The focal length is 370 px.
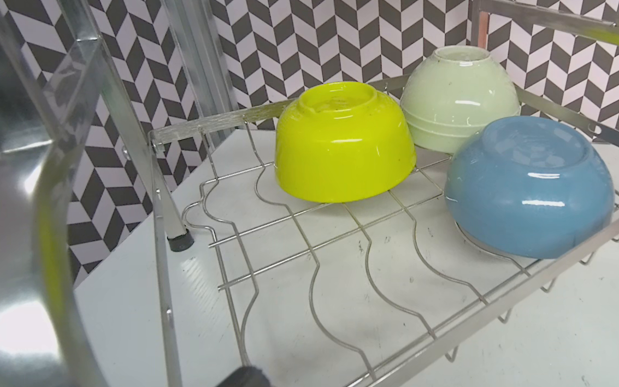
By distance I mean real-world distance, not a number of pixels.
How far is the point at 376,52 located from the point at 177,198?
27.0 cm

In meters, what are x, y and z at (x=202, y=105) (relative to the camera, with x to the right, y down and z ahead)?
(-0.133, -0.111, 0.528)

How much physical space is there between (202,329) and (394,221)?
0.531 feet

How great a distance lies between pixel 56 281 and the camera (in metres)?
0.108

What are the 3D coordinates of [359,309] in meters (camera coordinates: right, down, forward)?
(0.038, 0.077, 0.270)

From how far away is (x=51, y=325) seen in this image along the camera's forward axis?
4.00 inches

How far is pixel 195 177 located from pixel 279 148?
0.573ft

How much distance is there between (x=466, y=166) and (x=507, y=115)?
3.67 inches

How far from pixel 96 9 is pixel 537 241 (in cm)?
42.0

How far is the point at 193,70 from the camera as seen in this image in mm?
501

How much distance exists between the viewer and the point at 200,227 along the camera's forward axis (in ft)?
1.185

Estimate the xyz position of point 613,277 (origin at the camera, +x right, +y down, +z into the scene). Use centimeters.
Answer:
(23.3, 6.4, 24.3)

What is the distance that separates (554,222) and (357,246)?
0.524 feet

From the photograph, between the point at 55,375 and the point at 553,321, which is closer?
the point at 55,375

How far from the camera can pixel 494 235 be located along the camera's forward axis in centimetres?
21.3

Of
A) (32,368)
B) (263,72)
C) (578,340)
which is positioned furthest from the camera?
(263,72)

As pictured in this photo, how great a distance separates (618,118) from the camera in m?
0.395

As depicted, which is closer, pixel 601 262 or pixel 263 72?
pixel 601 262

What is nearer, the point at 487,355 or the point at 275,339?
the point at 487,355

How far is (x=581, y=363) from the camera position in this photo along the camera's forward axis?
0.206m

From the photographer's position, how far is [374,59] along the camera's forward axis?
1.481 ft

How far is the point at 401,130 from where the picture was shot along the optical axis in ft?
0.911

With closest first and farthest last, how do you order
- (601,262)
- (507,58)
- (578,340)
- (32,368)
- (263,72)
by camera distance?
(32,368) < (578,340) < (601,262) < (507,58) < (263,72)
